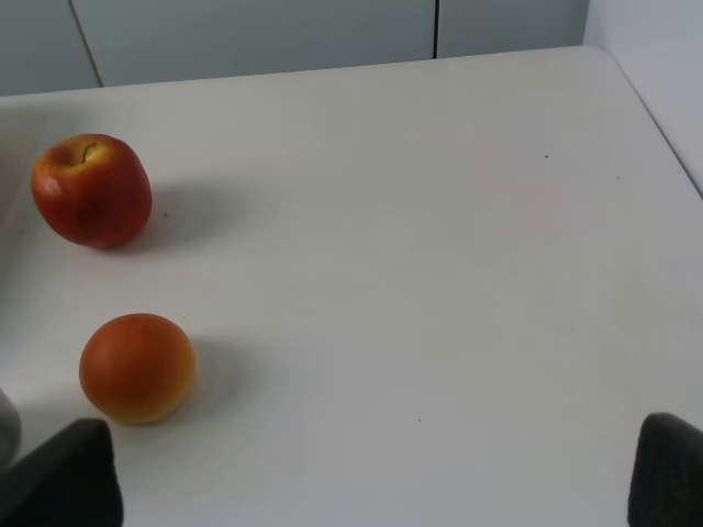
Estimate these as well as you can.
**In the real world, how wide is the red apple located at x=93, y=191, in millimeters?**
79

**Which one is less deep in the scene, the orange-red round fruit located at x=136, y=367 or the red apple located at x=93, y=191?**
orange-red round fruit

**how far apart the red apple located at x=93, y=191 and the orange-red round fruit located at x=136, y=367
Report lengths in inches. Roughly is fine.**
6

